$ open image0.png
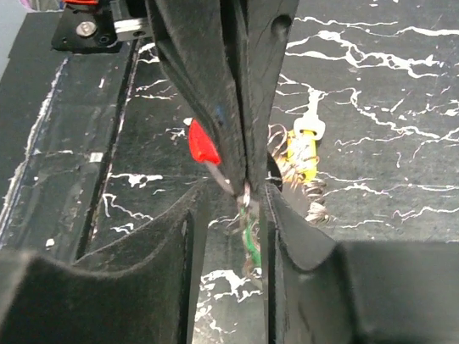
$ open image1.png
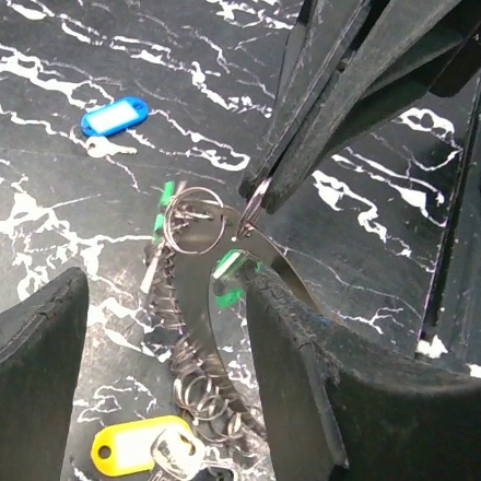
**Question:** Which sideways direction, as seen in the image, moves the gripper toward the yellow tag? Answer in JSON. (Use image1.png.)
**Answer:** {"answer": "left"}

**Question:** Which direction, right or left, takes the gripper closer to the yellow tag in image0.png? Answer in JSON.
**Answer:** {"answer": "right"}

